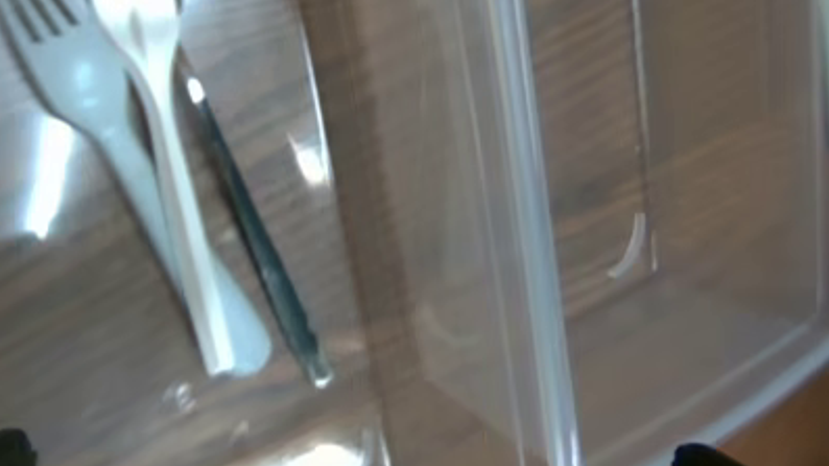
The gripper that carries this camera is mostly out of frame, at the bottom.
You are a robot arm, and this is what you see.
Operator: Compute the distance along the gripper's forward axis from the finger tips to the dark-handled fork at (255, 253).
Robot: 16.1 centimetres
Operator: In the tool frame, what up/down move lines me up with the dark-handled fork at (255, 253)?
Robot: down 5.4 centimetres
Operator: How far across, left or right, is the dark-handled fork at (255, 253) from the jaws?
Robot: left 3.7 centimetres
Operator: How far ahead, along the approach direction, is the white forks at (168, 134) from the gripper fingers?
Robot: 16.0 centimetres
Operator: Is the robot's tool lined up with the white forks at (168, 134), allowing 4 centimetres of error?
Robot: no
